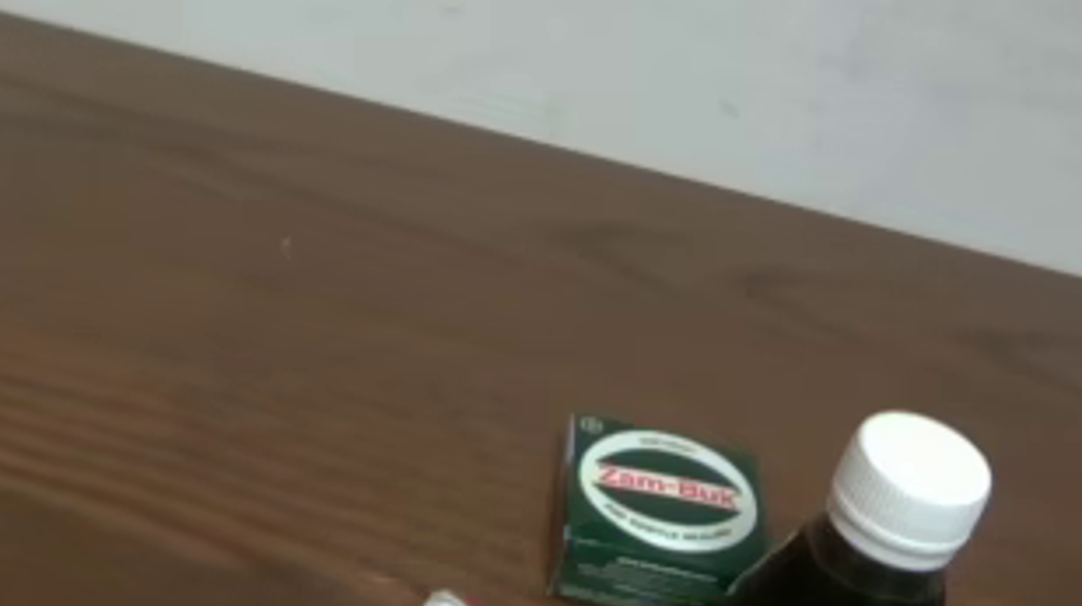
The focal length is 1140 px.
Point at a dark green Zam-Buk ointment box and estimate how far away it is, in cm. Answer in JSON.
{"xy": [667, 537], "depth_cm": 33.1}
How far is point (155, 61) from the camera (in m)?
0.618
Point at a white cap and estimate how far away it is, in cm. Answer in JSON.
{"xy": [908, 502], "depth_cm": 23.1}
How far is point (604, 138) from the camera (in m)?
0.616
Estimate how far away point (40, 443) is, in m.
0.353
